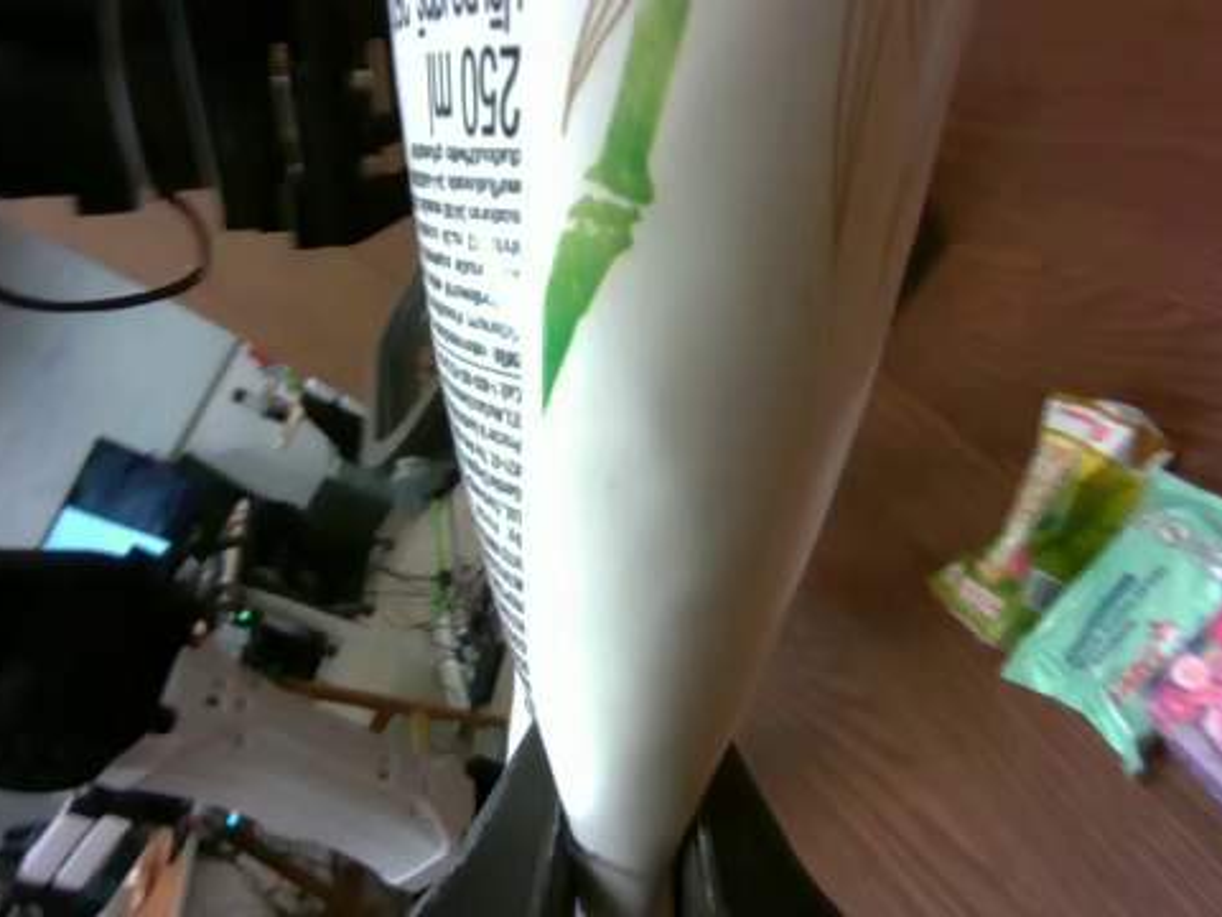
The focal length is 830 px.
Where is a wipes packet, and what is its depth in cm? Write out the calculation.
Position in the image: (1190, 548)
Edge pixels: (1078, 709), (1219, 497)
Apparent size = √((1219 − 1078)² + (709 − 497)²) = 255 px
Physical size ≈ 11.7 cm
Depth = focal length × physical size ÷ apparent size = 830 × 11.7 ÷ 255 = 38.1 cm
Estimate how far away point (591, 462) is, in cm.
6.3
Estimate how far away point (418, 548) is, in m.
3.721
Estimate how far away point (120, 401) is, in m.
3.971
